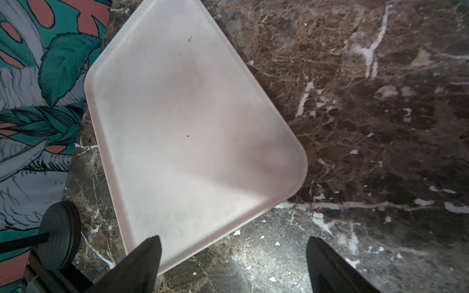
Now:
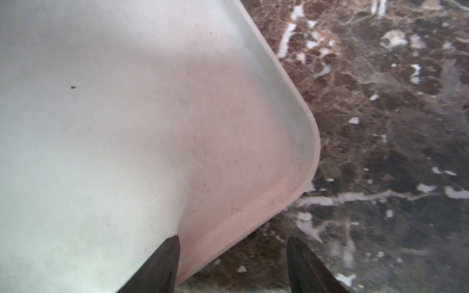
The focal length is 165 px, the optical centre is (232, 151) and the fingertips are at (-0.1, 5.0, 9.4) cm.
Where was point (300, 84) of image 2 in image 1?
[312, 130]
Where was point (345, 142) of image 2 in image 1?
[347, 167]
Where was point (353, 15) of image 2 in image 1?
[350, 81]
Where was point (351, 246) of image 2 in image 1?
[355, 240]
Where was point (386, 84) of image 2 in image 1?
[380, 125]
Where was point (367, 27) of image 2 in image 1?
[363, 87]
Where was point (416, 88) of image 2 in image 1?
[408, 125]
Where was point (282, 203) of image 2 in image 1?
[302, 204]
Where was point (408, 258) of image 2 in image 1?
[408, 256]
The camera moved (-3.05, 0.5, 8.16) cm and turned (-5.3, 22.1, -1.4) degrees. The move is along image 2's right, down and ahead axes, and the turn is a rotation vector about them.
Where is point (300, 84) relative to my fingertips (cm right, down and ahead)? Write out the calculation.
Match in image 1: (312, 130)
Lens distortion: small
With the camera's turn undone = (312, 130) rotated by (5.3, -22.1, 1.4) degrees = (244, 118)
Disparity in x = 244 - 300 = -56 px
Pixels from centre = 244 - 232 = 12 px
Depth = (focal length * move right - pixels from centre * move ahead) / disparity = (165 * (-3.05) - 12 * 8.16) / (-56) = (-503.25 - 97.92) / (-56) = -601.17 / (-56) = 10.7 cm
Right of the camera: about 4.4 cm
Down from the camera: about -4.1 cm
Offset = (right, down, depth) - fingertips = (4.4, -4.1, 10.7) - (-0.1, 5.0, 9.4) = (4.5, -9.1, 1.3) cm
Is that point where the fingertips would close? no
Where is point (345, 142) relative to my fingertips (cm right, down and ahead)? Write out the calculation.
Match in image 1: (347, 167)
Lens distortion: small
With the camera's turn undone = (347, 167) rotated by (5.3, -22.1, 1.4) degrees = (269, 152)
Disparity in x = 269 - 345 = -76 px
Pixels from centre = 269 - 232 = 37 px
Depth = (focal length * move right - pixels from centre * move ahead) / disparity = (165 * (-3.05) - 37 * 8.16) / (-76) = (-503.25 - 301.92) / (-76) = -805.17 / (-76) = 10.6 cm
Right of the camera = (x - centre x) * depth / focal length = (345 - 232) * 10.6 / 165 = 7.3 cm
Down from the camera = (y - centre y) * depth / focal length = (142 - 151) * 10.6 / 165 = -0.6 cm
Offset = (right, down, depth) - fingertips = (7.3, -0.6, 10.6) - (-0.1, 5.0, 9.4) = (7.4, -5.6, 1.2) cm
Is that point where the fingertips would close? no
